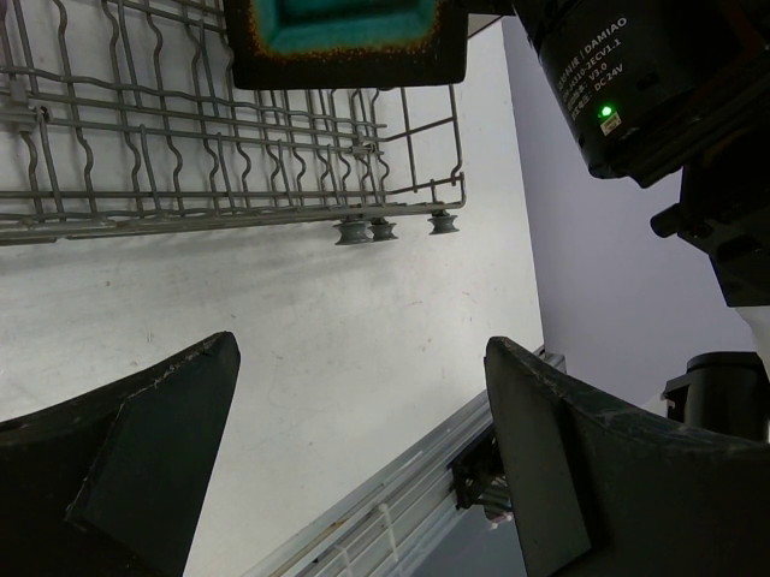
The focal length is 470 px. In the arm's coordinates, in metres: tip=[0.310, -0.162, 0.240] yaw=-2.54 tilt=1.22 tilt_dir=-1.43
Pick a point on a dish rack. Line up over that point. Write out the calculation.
Dish rack: at (129, 135)
Going straight down, the gripper lands at: (92, 345)
Offset right in the image ≈ 0.008 m
Offset up in the image ≈ 0.139 m
Image right, in the arm's axes = (cos(yaw), sin(yaw)) = (cos(-2.54), sin(-2.54)) = (-0.824, -0.566)
Image up, in the arm's axes = (-sin(yaw), cos(yaw)) = (0.566, -0.824)
Move = offset right × image right + offset up × image up = 0.008 × (-0.824, -0.566) + 0.139 × (0.566, -0.824) = (0.072, -0.119) m
Target = tip + move = (0.310, -0.162) + (0.072, -0.119) = (0.382, -0.281) m
Distance to move = √(0.072² + (-0.119)²) = 0.139 m
Lined up already (within 0.02 m)? 0.139 ≥ 0.02, so no
